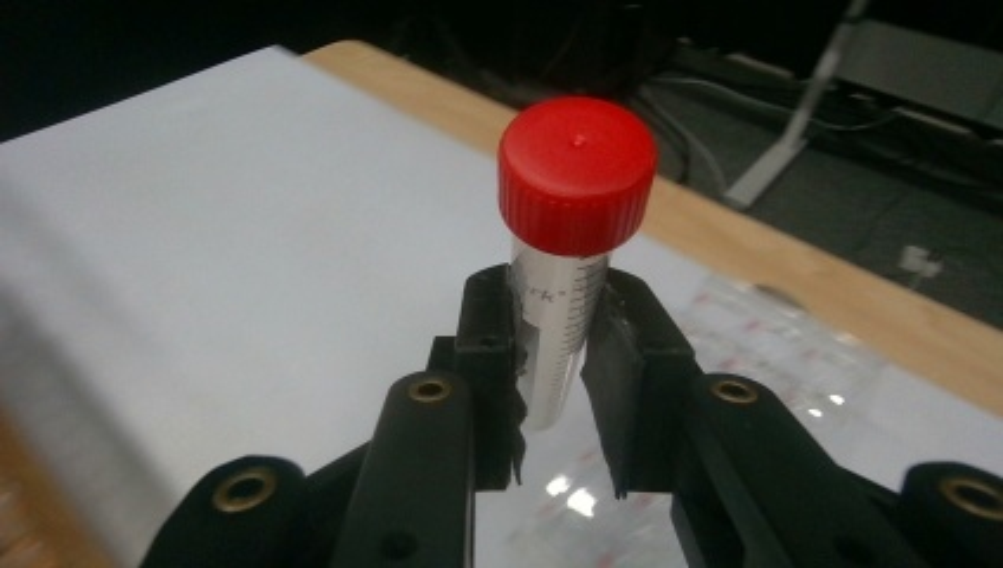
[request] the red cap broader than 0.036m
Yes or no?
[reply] No
